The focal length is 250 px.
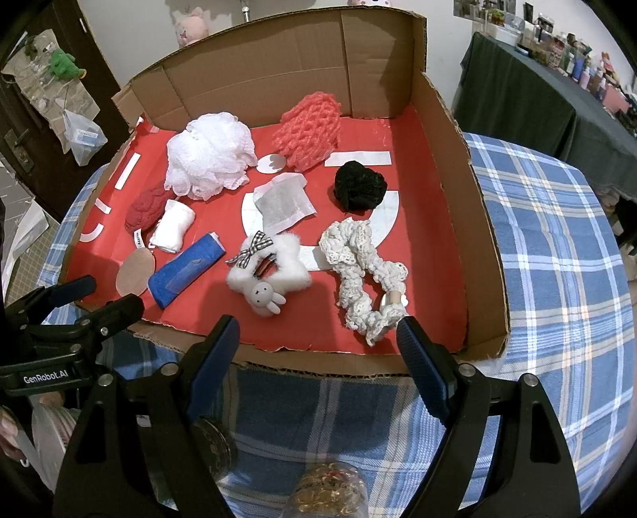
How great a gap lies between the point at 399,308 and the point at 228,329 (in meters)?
0.093

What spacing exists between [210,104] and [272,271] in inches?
9.26

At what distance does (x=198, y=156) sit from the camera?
18.3cm

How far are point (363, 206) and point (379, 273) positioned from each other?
0.064 metres

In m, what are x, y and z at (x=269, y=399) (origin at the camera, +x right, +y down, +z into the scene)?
(-0.030, 0.094, 0.138)

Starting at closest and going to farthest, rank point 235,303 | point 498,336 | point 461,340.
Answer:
point 498,336 < point 461,340 < point 235,303

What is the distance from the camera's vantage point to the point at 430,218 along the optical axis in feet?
0.544

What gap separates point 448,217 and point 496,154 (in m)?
0.169

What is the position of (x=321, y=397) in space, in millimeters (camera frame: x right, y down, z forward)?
(3, 89, 134)

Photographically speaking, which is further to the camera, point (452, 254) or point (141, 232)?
point (141, 232)

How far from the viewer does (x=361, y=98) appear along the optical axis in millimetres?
232

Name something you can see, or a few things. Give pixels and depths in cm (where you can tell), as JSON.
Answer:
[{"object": "blue plaid tablecloth", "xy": [557, 259]}, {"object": "cream scrunchie", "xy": [362, 274], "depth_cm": 15.6}, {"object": "black scrunchie", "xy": [360, 188], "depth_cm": 17.5}, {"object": "white fluffy bunny clip", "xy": [265, 270], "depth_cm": 17.4}, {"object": "round tin", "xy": [213, 443], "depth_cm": 12.3}, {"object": "blue roll", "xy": [186, 270], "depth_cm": 17.5}]

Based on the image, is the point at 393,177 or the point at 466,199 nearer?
the point at 466,199

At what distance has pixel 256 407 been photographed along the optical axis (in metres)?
0.136

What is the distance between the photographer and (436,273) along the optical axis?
0.489 ft

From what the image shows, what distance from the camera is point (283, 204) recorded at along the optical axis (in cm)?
19.1

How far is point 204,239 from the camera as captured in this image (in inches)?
7.29

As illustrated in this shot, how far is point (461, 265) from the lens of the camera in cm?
12.6
